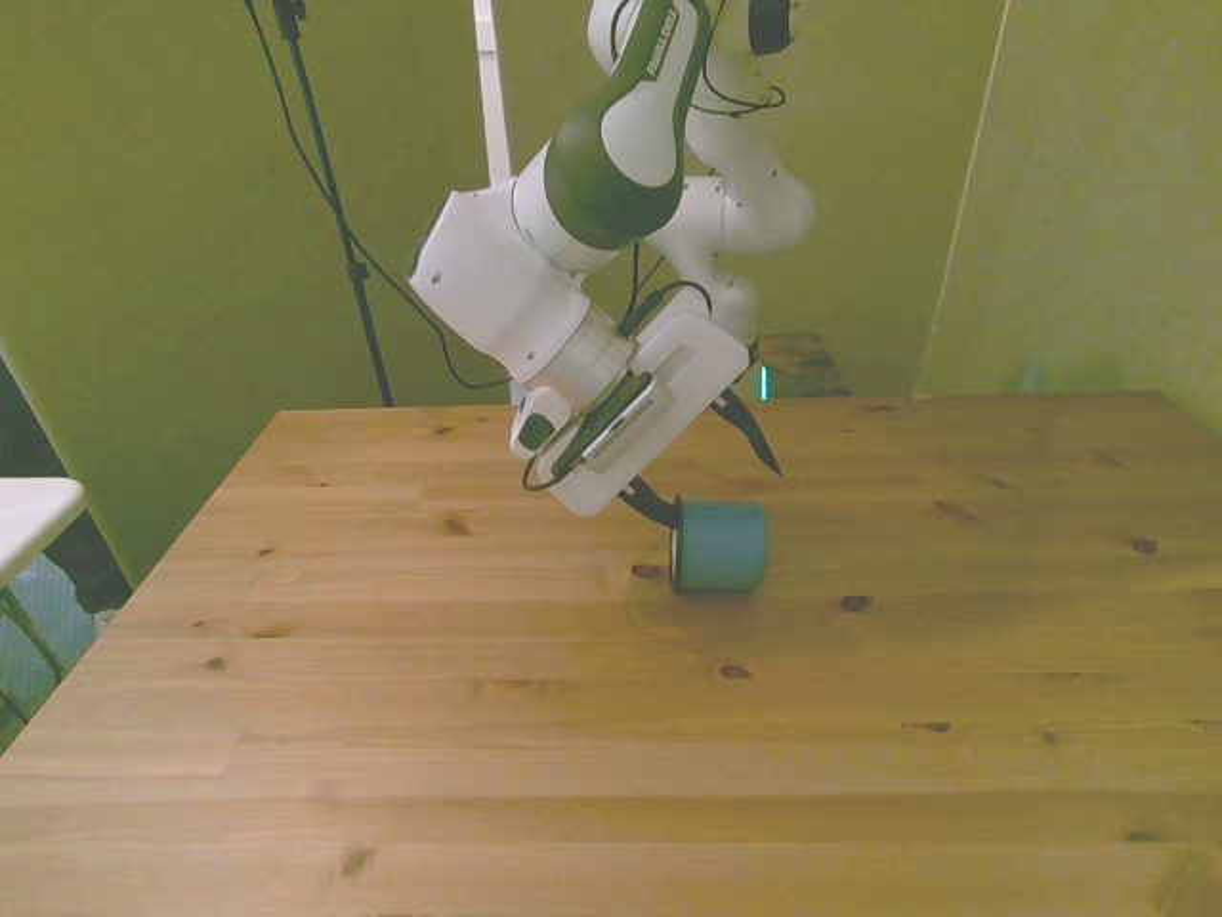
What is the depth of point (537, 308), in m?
0.544
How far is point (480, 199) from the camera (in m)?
0.552
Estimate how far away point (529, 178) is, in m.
0.549
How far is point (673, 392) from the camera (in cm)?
59.6
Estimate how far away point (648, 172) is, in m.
0.498
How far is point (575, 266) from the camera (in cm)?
58.0
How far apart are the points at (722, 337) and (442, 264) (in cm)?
21.6
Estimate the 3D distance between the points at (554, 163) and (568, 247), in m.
0.064
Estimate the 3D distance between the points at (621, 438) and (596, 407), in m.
0.038
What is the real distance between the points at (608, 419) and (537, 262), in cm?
13.7
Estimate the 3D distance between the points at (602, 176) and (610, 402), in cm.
16.8
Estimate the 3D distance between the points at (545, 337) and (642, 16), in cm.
24.9
